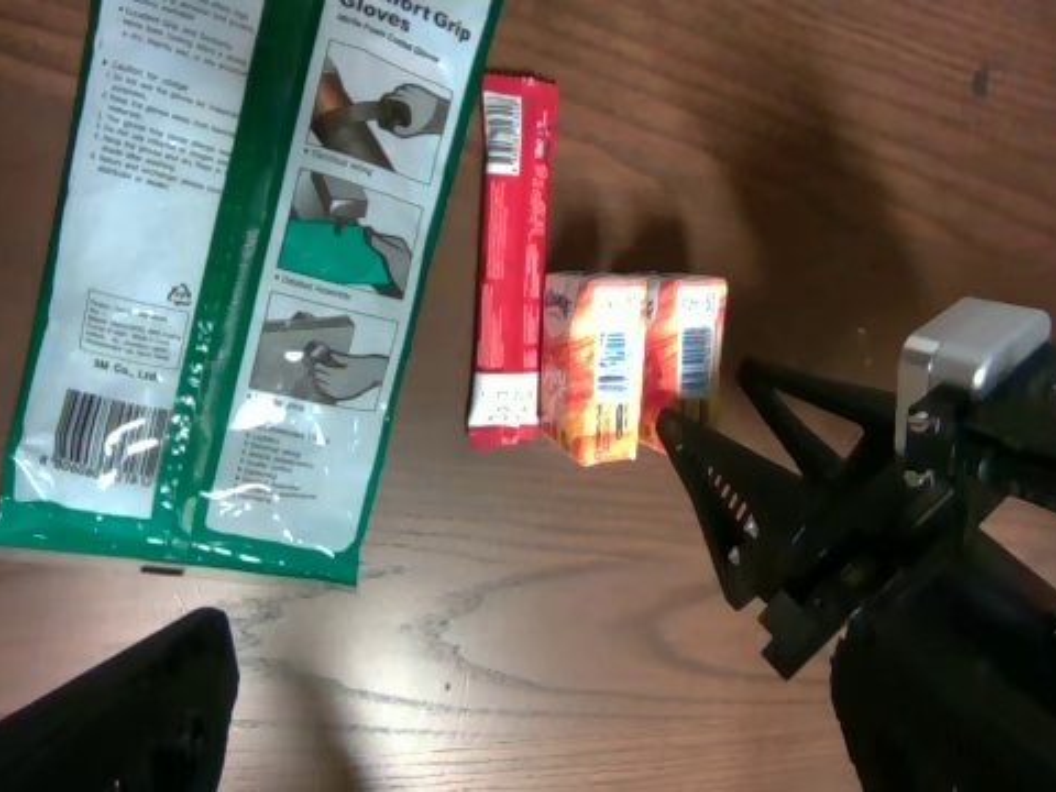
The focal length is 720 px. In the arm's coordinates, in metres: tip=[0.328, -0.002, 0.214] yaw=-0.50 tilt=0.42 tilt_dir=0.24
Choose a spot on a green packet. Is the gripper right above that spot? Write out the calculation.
Green packet: at (267, 139)
Going straight down, the gripper lands at: (365, 392)
Error right in the picture ~ -0.033 m
Error up in the picture ~ 0.096 m
Picture right, in the arm's axes = (cos(yaw), sin(yaw)) = (cos(-0.50), sin(-0.50)) = (0.878, -0.479)
Picture up, in the arm's axes = (-sin(yaw), cos(yaw)) = (0.479, 0.878)
Move = error right * picture right + error up * picture up = -0.033 * (0.878, -0.479) + 0.096 * (0.479, 0.878) = (0.017, 0.100) m
New position = tip + move = (0.328, -0.002) + (0.017, 0.100) = (0.345, 0.098) m
Distance to move = sqrt(0.017**2 + 0.100**2) = 0.101 m
Lined up (within 0.02 m)? 0.101 >= 0.02, so no
